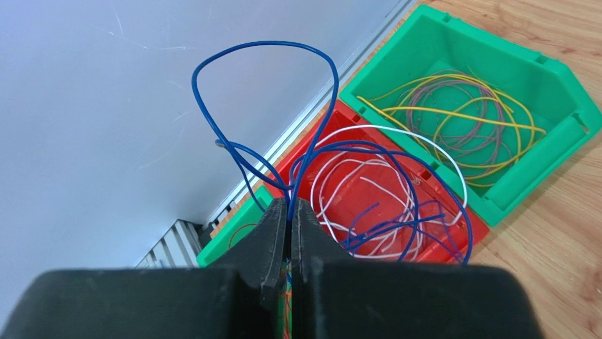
The depth of point (477, 65) is thirteen inches.
The camera sees point (440, 89) at a depth of fifteen inches.
The camera depth at point (213, 91) is seventeen inches.
Measured from the camera, the closer of point (410, 188) and point (333, 164) is point (410, 188).
From the lens, point (106, 113) is about fourteen inches away.
